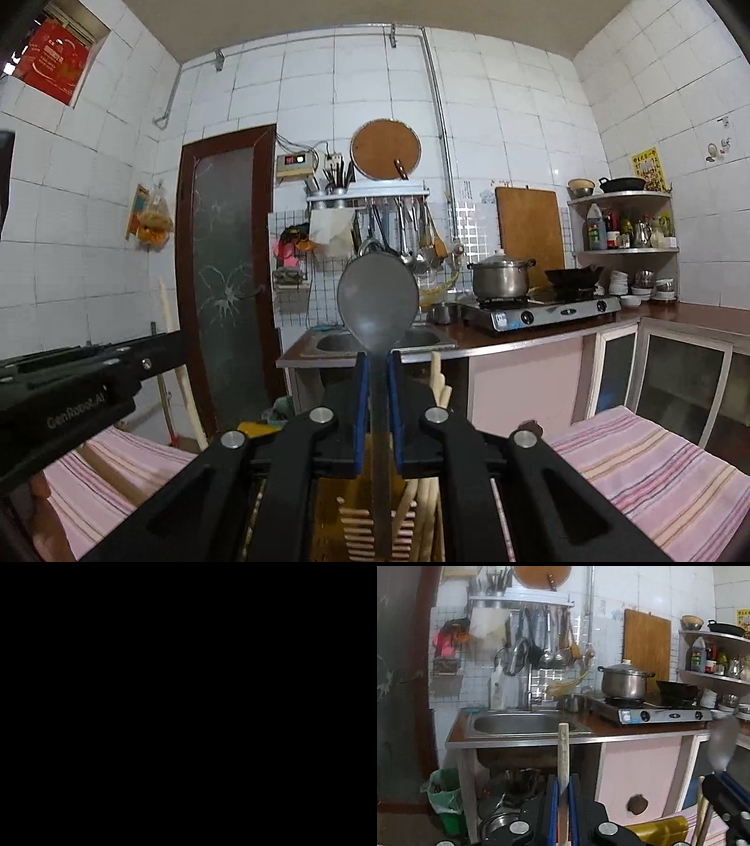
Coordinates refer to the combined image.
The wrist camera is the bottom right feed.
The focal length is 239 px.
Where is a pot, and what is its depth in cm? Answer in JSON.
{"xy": [624, 682], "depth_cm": 114.7}
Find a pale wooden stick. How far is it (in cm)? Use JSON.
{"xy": [562, 756], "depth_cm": 12.8}
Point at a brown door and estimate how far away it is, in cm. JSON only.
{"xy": [388, 671], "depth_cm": 113.2}
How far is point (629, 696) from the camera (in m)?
1.160
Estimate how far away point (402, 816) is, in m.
1.312
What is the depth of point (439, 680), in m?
1.233
